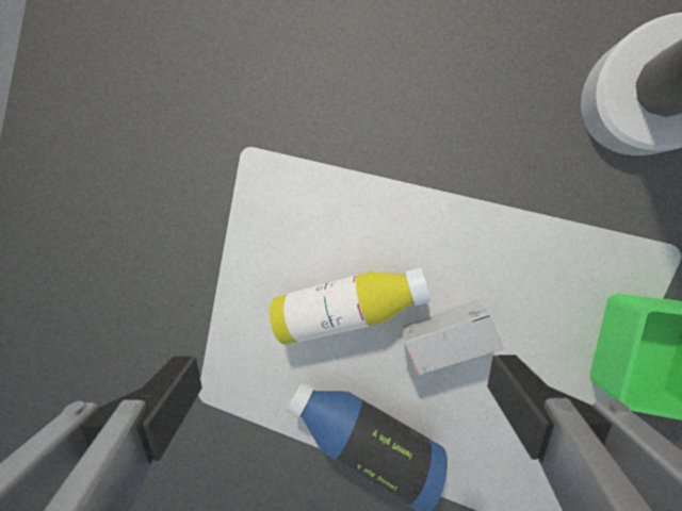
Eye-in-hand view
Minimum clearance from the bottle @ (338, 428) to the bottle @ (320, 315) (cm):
4.0cm
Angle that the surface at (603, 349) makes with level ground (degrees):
90°
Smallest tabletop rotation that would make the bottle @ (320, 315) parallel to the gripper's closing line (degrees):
17°
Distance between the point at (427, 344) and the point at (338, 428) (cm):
10.6cm
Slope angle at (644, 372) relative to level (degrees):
0°
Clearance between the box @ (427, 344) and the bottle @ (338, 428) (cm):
5.8cm
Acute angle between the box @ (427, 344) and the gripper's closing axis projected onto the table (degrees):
24°
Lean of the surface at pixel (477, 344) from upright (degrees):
90°
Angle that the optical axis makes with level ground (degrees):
76°
